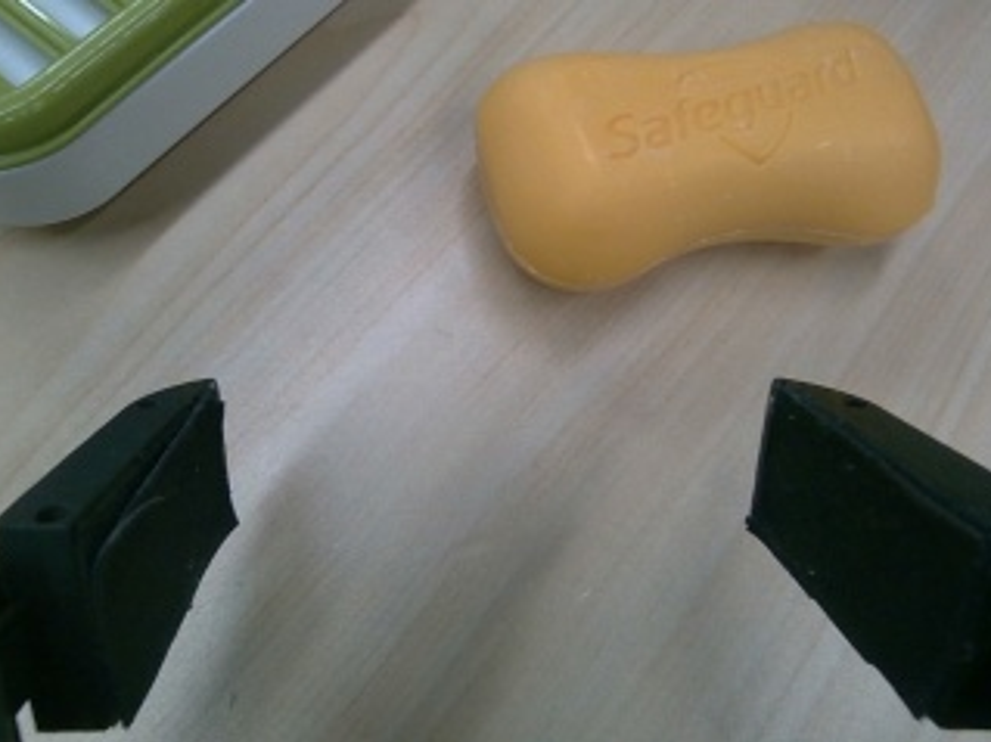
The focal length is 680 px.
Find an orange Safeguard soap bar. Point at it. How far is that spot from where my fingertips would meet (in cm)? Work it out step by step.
Where the fingertips would meet: pixel (483, 417), depth ≈ 11.4 cm
Orange Safeguard soap bar: pixel (706, 150), depth ≈ 13.0 cm
Ahead = object depth − fingertip depth = 13.0 − 11.4 = 1.6 cm
Right of the fingertips ≈ 4.5 cm
Down from the fingertips ≈ -5.1 cm
Total distance = √(ahead² + right² + down²) = √(1.6² + 4.5² + (-5.1)²) = 7.0 cm
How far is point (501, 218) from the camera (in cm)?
13.5
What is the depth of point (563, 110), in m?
0.130
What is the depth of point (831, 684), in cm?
12.7
